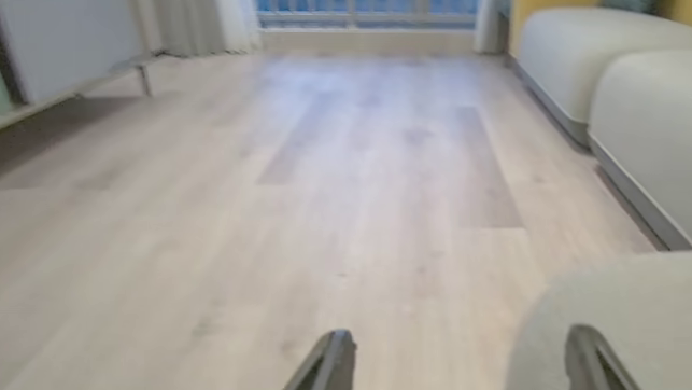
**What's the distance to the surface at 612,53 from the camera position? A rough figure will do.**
~64 in

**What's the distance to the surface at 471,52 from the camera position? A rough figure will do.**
~150 in

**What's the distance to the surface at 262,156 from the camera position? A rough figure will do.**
~77 in

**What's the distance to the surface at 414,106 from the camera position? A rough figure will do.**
~98 in

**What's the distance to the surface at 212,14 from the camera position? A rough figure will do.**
~150 in

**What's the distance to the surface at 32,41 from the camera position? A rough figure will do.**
~79 in

